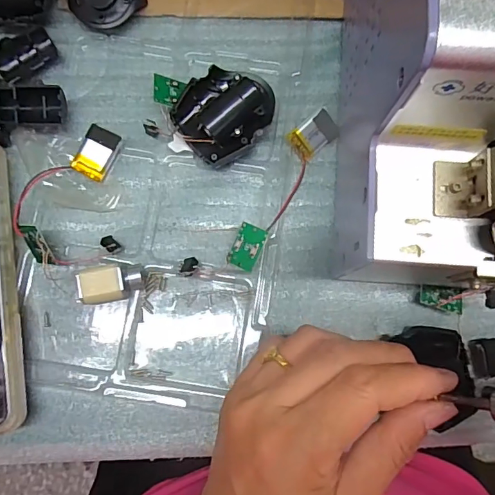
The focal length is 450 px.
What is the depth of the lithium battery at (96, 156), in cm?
27.3
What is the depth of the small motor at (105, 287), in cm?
25.8
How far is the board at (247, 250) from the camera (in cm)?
26.2
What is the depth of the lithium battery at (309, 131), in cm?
27.7
